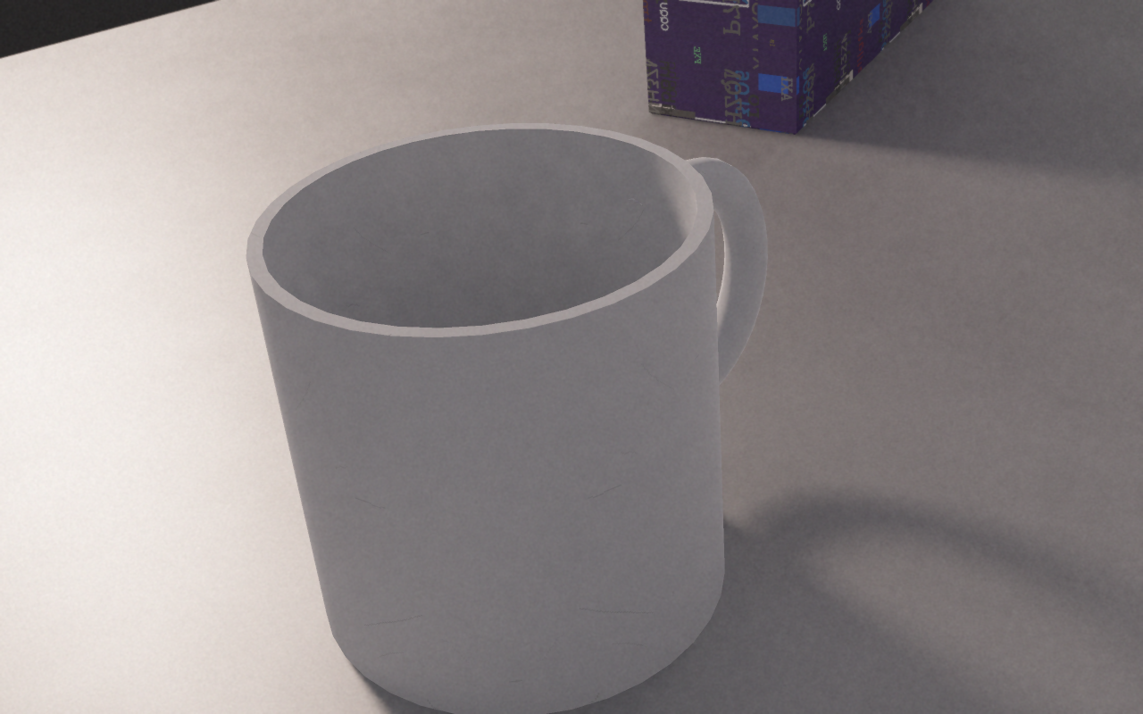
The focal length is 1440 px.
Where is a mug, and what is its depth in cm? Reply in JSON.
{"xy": [517, 439], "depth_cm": 24.5}
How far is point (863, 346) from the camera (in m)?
0.382
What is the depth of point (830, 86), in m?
0.520
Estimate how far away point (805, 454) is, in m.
0.344
